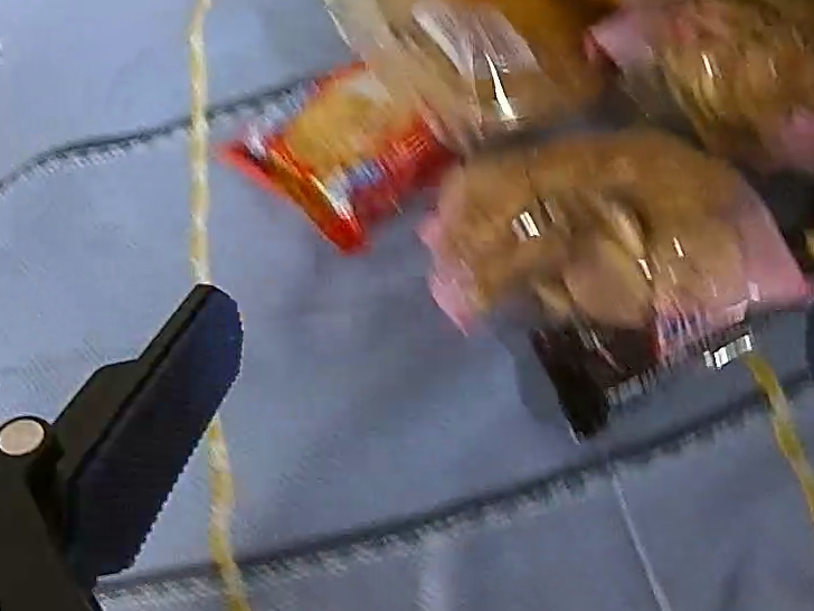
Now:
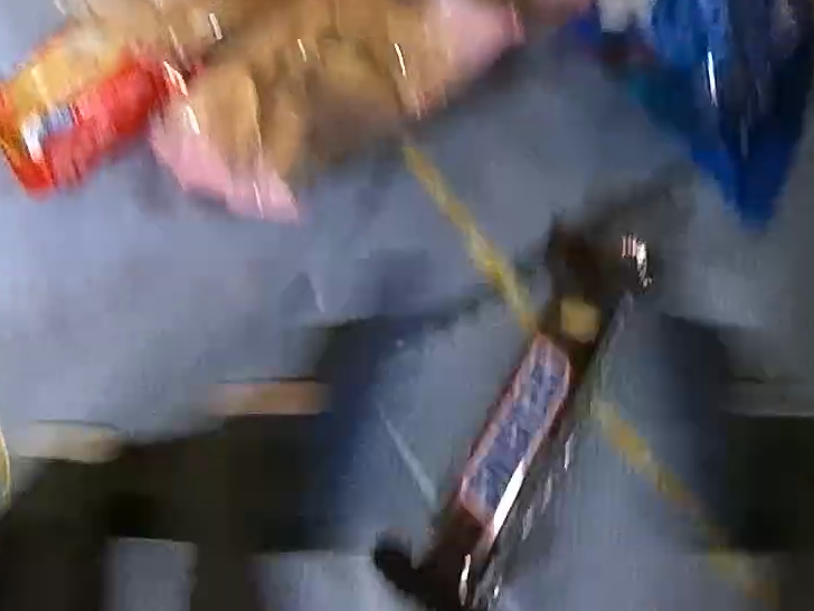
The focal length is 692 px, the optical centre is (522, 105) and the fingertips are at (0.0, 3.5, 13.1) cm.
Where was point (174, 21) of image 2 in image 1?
[481, 101]
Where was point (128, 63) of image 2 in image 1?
[416, 125]
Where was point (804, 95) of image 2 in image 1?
out of view
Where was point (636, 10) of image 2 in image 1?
out of view
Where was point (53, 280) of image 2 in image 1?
[314, 327]
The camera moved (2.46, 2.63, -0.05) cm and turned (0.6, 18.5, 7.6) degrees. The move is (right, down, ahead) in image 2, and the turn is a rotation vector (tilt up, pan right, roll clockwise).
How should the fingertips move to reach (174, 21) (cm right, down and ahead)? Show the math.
Match in image 1: (481, 101)
Lens distortion: too large to triangulate
Estimated depth ≈ 17.5 cm
Right of the camera ≈ -9.7 cm
Down from the camera ≈ -2.3 cm
Offset = (right, down, depth) - fingertips = (-9.7, -2.3, 17.5) - (0.0, 3.5, 13.1) = (-9.7, -5.8, 4.4) cm
If I closed now, would that point be between the fingertips? no
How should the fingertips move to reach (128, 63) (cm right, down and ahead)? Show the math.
Match in image 1: (416, 125)
Lens distortion: large, but it has little effect on this depth
With the camera's turn undone = (416, 125) rotated by (-0.6, -18.5, -7.6) degrees = (172, 166)
Parallax in y = 166 - 63 = 103 px
Pixels from centre = 166 - 105 = 61 px
Depth = (focal length · move down - pixels from centre · move ahead) / parallax = (692 · 2.63 - 61 · (-0.05)) / 103 = (1819.96 - (-3.05)) / 103 = 1823.01 / 103 = 17.7 cm
Right of the camera ≈ -11.4 cm
Down from the camera ≈ -1.2 cm
Offset = (right, down, depth) - fingertips = (-11.4, -1.2, 17.7) - (0.0, 3.5, 13.1) = (-11.4, -4.7, 4.6) cm
If I closed now, would that point be between the fingertips? no
